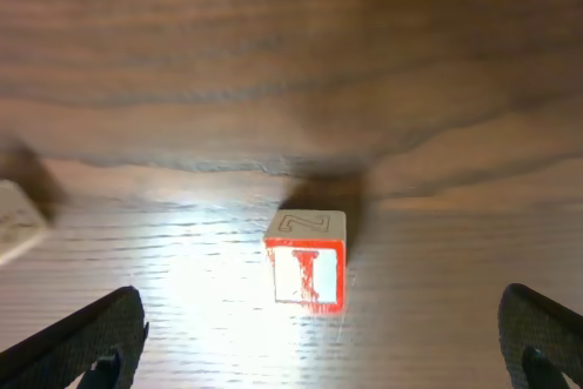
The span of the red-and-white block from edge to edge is 2.7 centimeters.
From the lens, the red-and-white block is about 14.1 centimeters away.
